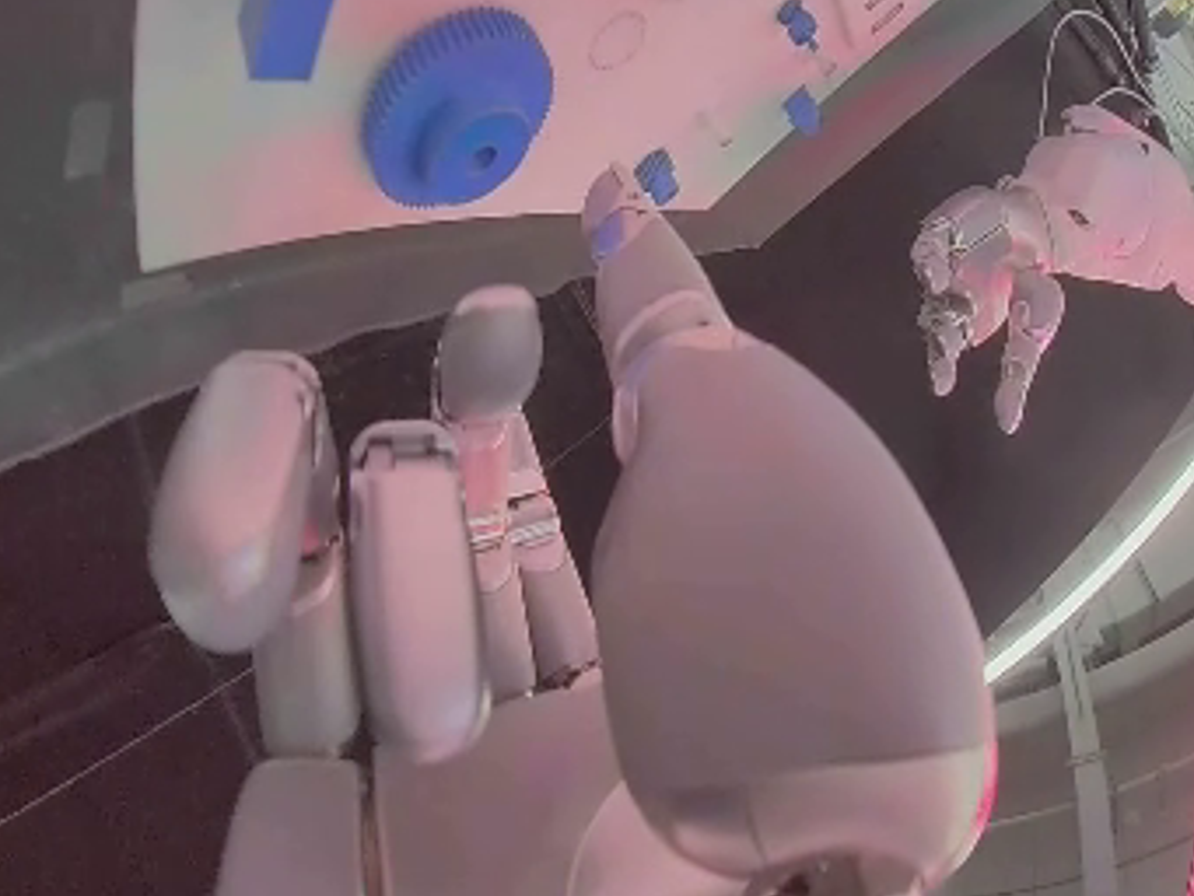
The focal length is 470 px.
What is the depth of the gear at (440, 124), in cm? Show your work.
Real size ≈ 5.7 cm
Opposite edges: (379, 186), (530, 35)
Apparent size = sqrt((530 - 379)^2 + (186 - 35)^2) = 214 px
Distance = focal length * real size / apparent size = 470 * 5.7 / 214 = 12.5 cm
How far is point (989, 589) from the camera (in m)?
0.954
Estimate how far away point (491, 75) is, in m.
0.118
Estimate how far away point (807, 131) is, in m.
0.290
